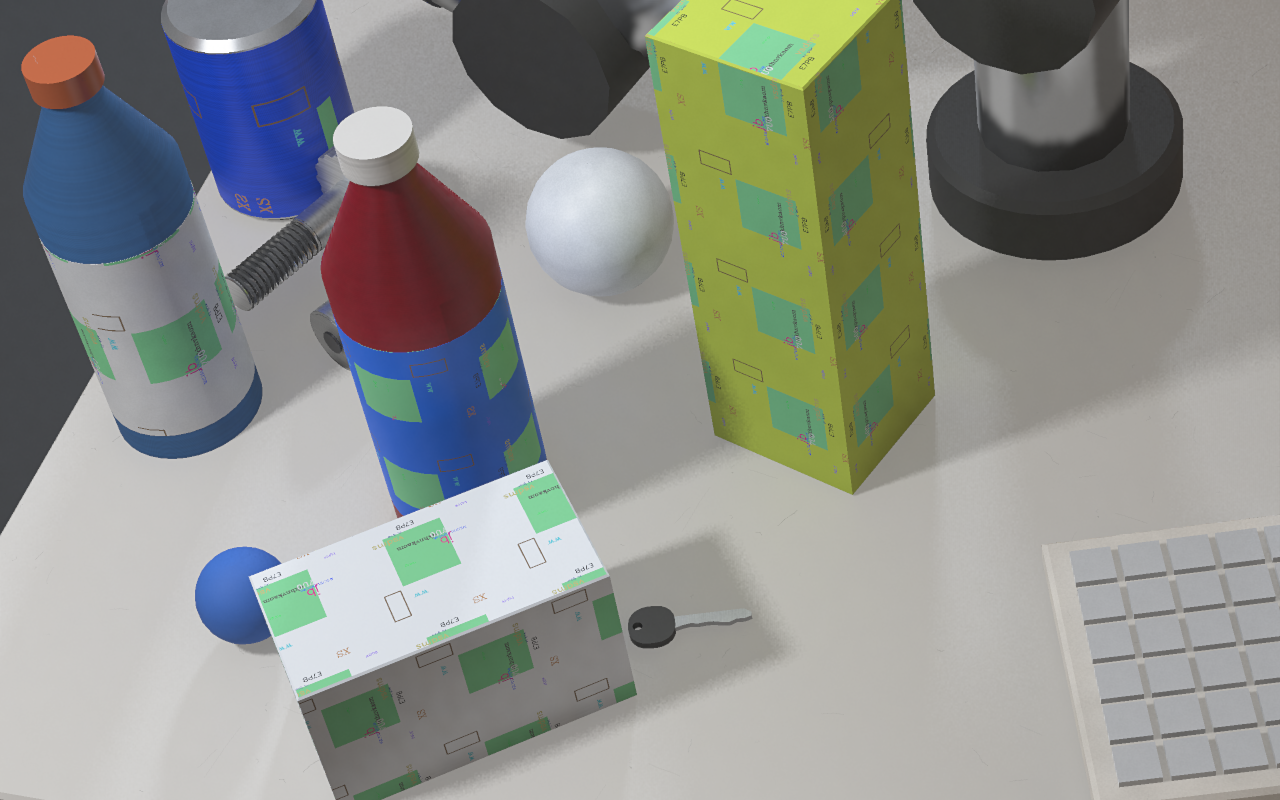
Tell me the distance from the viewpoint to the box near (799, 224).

97.5cm

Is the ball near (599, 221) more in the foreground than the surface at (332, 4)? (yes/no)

yes

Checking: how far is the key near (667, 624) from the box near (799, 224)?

17.5cm

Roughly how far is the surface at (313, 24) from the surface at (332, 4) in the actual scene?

18.0cm

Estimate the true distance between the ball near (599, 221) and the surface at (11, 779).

34.1cm

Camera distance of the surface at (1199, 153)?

119.1cm

